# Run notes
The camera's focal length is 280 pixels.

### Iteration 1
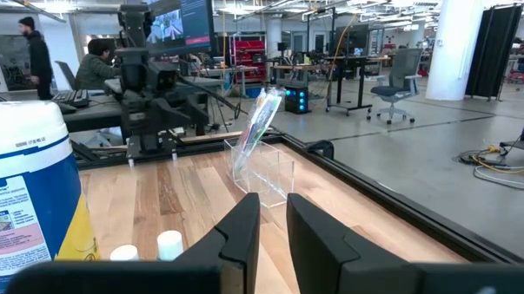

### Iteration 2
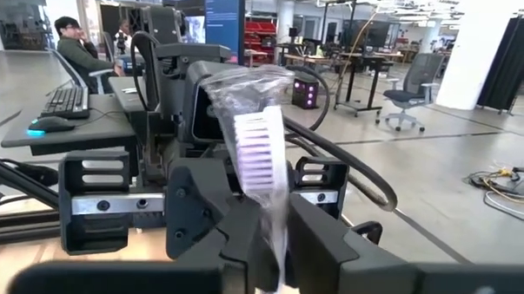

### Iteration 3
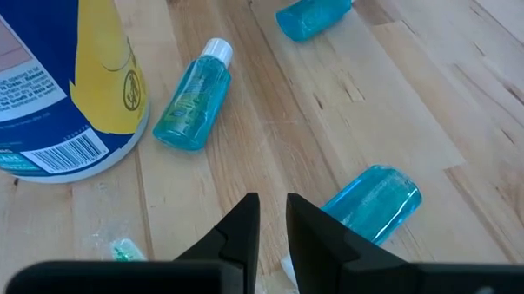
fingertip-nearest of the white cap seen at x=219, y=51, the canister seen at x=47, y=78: The canister

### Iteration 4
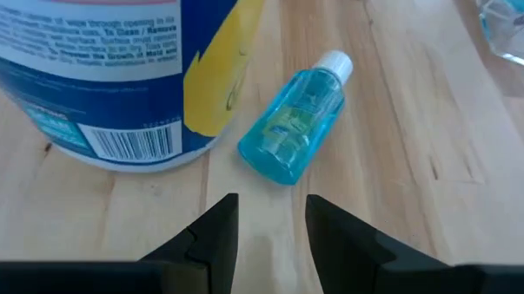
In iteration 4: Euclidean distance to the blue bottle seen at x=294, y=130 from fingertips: 4.8 centimetres
